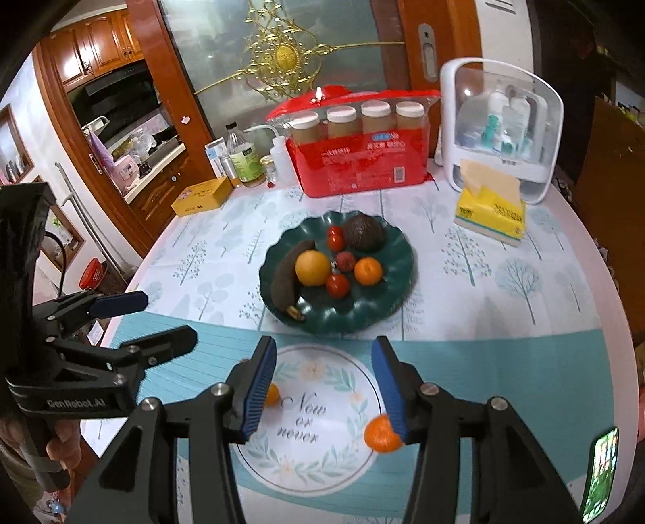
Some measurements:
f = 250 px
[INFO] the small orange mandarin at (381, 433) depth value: 21 centimetres
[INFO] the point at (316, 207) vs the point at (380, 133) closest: the point at (380, 133)
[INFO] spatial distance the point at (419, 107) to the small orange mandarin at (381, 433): 51 centimetres
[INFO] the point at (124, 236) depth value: 105 centimetres
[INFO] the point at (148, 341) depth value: 11 centimetres
